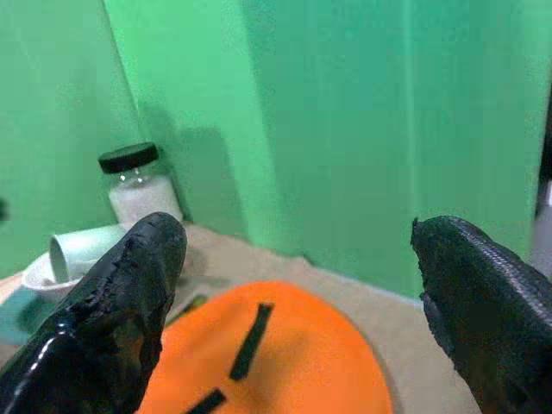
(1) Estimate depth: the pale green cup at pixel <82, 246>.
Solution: ~0.41 m
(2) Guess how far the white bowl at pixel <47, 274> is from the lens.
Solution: ~0.45 m
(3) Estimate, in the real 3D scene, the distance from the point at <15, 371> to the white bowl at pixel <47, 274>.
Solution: ~0.48 m
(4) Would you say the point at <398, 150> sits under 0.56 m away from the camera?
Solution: yes
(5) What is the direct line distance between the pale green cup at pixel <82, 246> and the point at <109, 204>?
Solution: ~0.26 m
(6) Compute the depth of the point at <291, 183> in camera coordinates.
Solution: ~0.41 m
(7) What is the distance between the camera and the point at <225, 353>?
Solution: ~0.33 m
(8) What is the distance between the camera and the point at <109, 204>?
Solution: ~0.65 m
